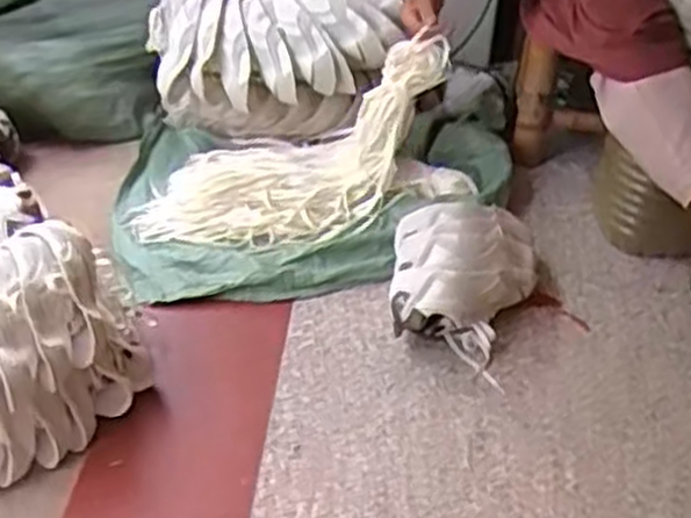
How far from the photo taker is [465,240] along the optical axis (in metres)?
1.277

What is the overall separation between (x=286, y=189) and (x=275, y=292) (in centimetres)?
22.2

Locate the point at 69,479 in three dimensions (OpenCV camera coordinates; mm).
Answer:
(-351, 280, 1147)

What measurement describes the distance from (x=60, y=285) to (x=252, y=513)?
36.3 centimetres

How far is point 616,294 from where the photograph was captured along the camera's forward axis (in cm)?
141.1

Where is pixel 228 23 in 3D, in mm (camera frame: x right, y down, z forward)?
(-191, -382, 1528)

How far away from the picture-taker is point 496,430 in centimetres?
118.0

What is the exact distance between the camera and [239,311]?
1.376 meters

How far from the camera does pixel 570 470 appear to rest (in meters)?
1.119

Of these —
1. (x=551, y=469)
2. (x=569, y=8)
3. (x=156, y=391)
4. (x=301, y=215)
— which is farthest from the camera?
(x=301, y=215)

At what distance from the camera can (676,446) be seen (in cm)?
115.4

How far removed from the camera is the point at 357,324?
1.343m

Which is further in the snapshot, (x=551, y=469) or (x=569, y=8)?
(x=569, y=8)

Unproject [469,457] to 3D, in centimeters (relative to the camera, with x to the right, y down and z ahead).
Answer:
(15.7, 25.0, 113.9)

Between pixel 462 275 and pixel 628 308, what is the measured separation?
1.054 feet

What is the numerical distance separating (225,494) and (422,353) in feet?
1.141

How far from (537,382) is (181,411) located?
485mm

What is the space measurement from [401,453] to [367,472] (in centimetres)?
5.2

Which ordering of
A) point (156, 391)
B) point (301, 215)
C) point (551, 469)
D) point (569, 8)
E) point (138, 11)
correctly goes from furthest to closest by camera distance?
point (138, 11), point (301, 215), point (569, 8), point (156, 391), point (551, 469)

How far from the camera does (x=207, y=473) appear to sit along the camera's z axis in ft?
3.725

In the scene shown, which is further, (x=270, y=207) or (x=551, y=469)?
(x=270, y=207)

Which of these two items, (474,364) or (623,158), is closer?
(474,364)

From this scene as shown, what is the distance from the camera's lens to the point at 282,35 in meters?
1.547
